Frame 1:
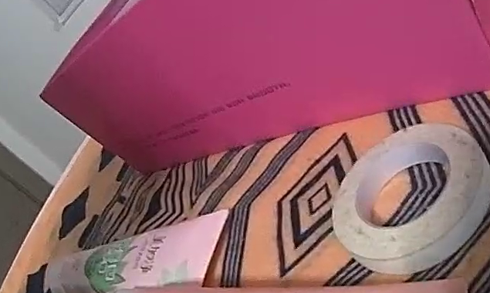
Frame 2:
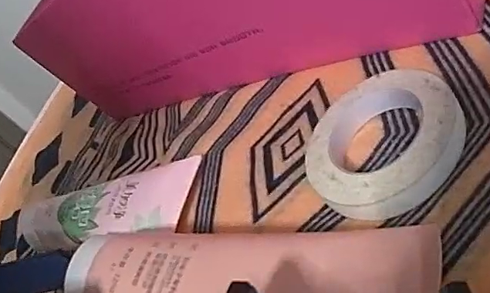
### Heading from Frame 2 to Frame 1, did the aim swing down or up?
up

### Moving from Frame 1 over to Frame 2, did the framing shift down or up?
down

